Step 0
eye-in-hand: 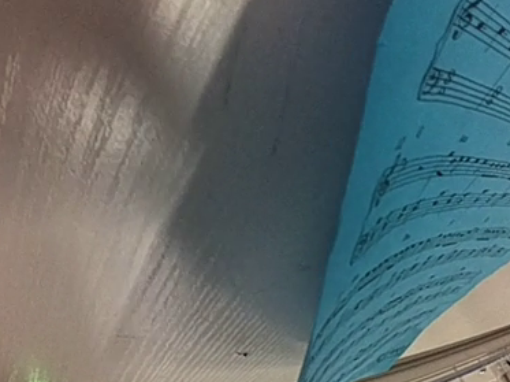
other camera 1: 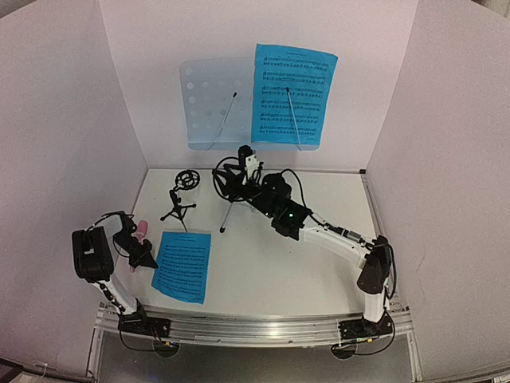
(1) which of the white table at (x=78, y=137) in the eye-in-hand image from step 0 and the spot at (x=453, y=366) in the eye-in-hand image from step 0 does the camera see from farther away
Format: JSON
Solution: {"result": "spot at (x=453, y=366) in the eye-in-hand image from step 0"}
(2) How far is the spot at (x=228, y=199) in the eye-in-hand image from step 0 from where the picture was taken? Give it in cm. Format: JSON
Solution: {"result_cm": 10.7}
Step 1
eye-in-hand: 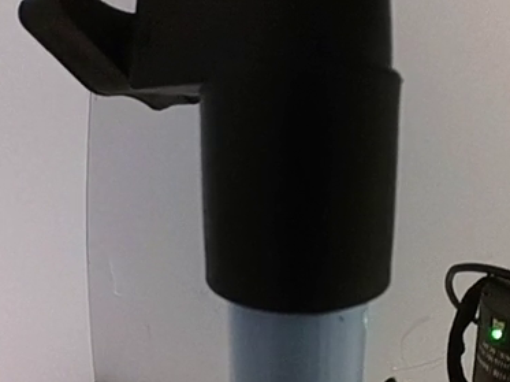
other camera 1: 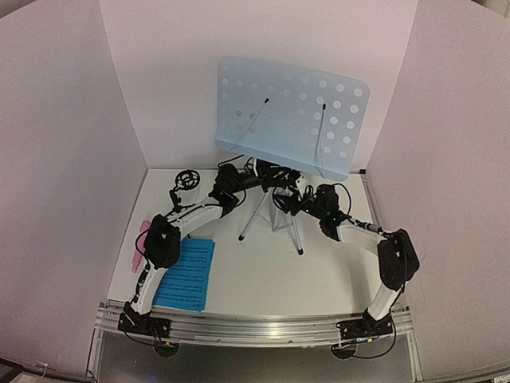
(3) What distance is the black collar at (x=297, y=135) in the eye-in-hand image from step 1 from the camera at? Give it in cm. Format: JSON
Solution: {"result_cm": 5.2}
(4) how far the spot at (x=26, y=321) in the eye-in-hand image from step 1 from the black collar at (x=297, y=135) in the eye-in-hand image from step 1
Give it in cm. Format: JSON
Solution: {"result_cm": 56.3}
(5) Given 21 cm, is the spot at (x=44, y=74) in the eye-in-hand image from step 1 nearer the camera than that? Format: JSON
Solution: {"result": false}
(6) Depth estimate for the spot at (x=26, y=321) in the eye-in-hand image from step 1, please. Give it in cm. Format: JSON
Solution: {"result_cm": 50.9}
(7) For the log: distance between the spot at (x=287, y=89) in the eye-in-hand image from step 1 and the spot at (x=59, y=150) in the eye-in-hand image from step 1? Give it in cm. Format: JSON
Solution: {"result_cm": 56.9}
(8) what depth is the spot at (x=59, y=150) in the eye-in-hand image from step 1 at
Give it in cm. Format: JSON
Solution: {"result_cm": 55.9}
